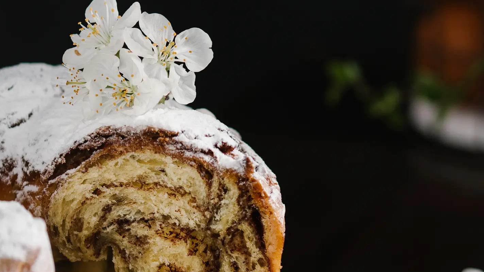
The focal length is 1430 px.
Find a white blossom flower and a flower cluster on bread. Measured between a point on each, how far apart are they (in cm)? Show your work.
White blossom flower: at (171, 53), depth ≈ 56.9 cm
Flower cluster on bread: at (132, 59), depth ≈ 56.2 cm
Gap across the image ≈ 1.5 cm
Depth gap = 56.9 − 56.2 = 0.7 cm
Straight-line distance = √(gap across the image² + depth gap²) = √(1.5² + 0.7²) = 1.7 cm
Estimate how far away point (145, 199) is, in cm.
58.0
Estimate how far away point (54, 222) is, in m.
0.580
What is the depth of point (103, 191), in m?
0.578
